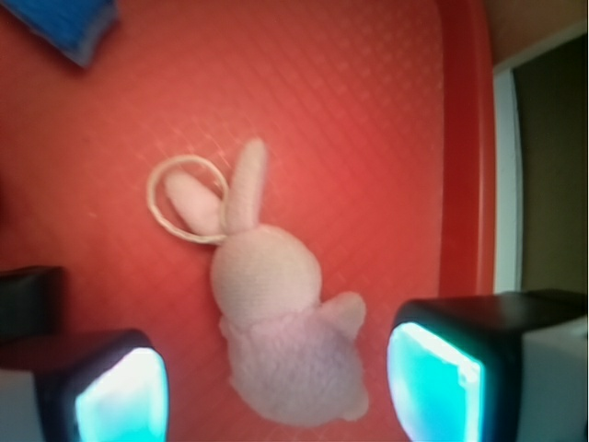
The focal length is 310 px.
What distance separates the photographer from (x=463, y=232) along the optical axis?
5.39 inches

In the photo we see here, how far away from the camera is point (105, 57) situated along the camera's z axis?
0.109 metres

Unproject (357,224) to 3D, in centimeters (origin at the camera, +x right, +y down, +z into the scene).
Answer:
(3.4, -0.1, 13.4)

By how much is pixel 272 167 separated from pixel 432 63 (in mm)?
103

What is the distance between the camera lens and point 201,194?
0.355 ft

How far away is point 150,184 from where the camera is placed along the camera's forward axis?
4.36 inches

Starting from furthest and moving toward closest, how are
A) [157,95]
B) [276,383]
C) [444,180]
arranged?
[444,180] → [157,95] → [276,383]

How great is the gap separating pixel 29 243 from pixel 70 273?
0.058 ft

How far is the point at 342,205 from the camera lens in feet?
0.436

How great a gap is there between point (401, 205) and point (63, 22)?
0.494 feet

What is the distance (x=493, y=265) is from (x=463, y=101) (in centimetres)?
7.9

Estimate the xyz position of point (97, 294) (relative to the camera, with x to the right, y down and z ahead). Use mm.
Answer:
(-65, 25, 105)

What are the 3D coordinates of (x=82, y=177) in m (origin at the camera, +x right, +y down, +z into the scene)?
(-0.071, -0.017, 0.106)

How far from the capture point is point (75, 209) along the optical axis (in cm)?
10.5

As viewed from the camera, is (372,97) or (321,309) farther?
(372,97)

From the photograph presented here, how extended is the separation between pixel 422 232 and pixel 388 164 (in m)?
0.036

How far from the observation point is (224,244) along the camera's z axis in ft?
0.336

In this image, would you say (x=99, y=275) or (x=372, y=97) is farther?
(x=372, y=97)

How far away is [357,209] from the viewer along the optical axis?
13.5 centimetres

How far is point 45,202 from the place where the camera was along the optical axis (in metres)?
0.102

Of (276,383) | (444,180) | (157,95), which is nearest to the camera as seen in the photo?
(276,383)

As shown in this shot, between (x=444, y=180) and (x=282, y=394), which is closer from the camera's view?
(x=282, y=394)

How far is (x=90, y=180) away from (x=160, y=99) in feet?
0.130
